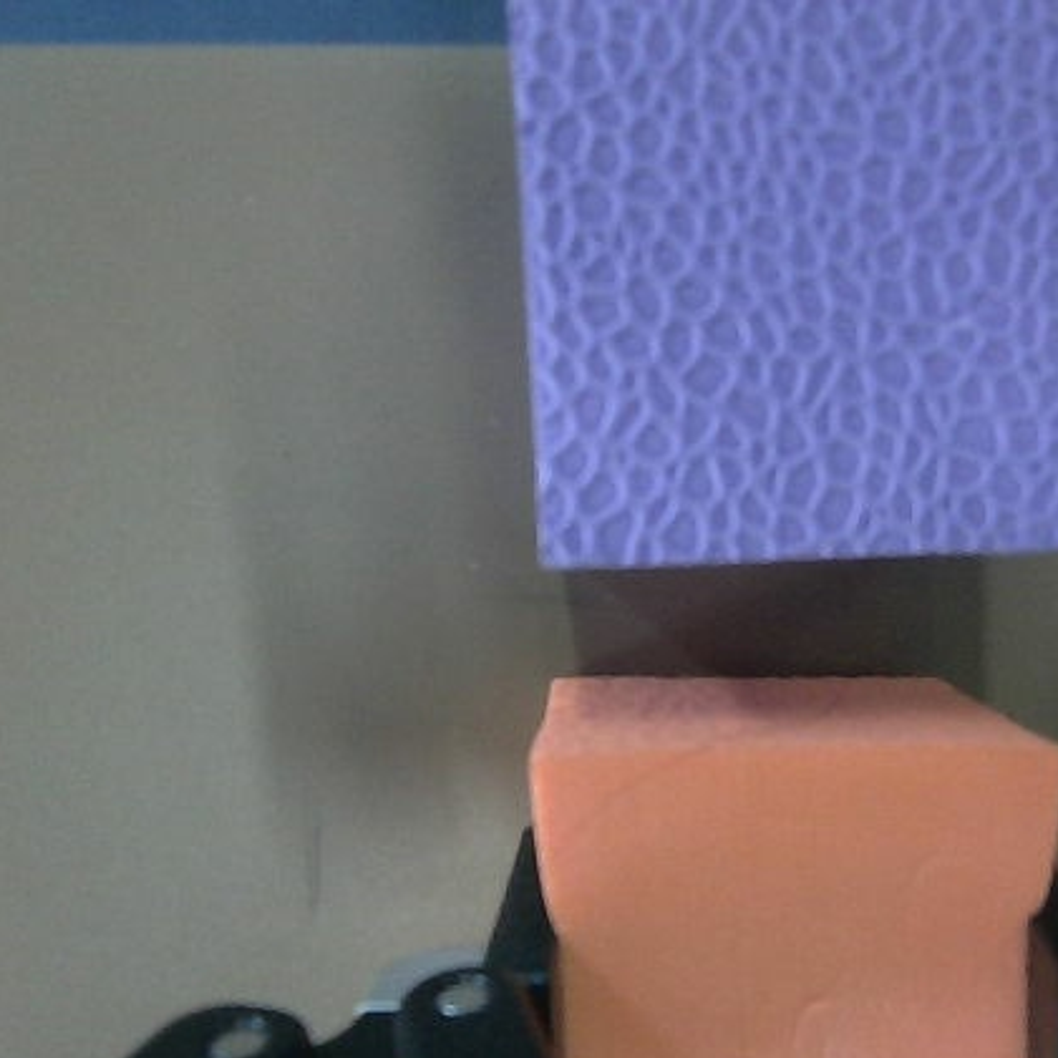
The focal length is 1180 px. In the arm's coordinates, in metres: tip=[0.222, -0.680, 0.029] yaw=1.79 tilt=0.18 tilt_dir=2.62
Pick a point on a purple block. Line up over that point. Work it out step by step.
Purple block: pixel (822, 280)
Spot straight below the gripper: (780, 886)
Error right in the image ≈ -0.002 m
Error up in the image ≈ 0.073 m
Image right, in the arm's axes = (cos(yaw), sin(yaw)) = (cos(1.79), sin(1.79)) = (-0.217, 0.976)
Image up, in the arm's axes = (-sin(yaw), cos(yaw)) = (-0.976, -0.217)
Move = error right × image right + error up × image up = -0.002 × (-0.217, 0.976) + 0.073 × (-0.976, -0.217) = (-0.071, -0.018) m
Target = tip + move = (0.222, -0.680) + (-0.071, -0.018) = (0.151, -0.698) m
Length of the move = √((-0.071)² + (-0.018)²) = 0.073 m
Lined up before moving (within 0.02 m)? 0.073 ≥ 0.02, so no
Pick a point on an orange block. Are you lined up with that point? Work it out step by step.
Orange block: pixel (787, 933)
Spot straight below the gripper: (780, 886)
Error right in the image ≈ -0.005 m
Error up in the image ≈ 0.005 m (measured parallel to the ground, though from here the point appears below the landing spot)
Image right, in the arm's axes = (cos(yaw), sin(yaw)) = (cos(1.79), sin(1.79)) = (-0.217, 0.976)
Image up, in the arm's axes = (-sin(yaw), cos(yaw)) = (-0.976, -0.217)
Move = error right × image right + error up × image up = -0.005 × (-0.217, 0.976) + 0.005 × (-0.976, -0.217) = (-0.004, -0.006) m
Target = tip + move = (0.222, -0.680) + (-0.004, -0.006) = (0.218, -0.686) m
Length of the move = √((-0.004)² + (-0.006)²) = 0.007 m
Lined up (within 0.02 m)? 0.007 < 0.02, so yes
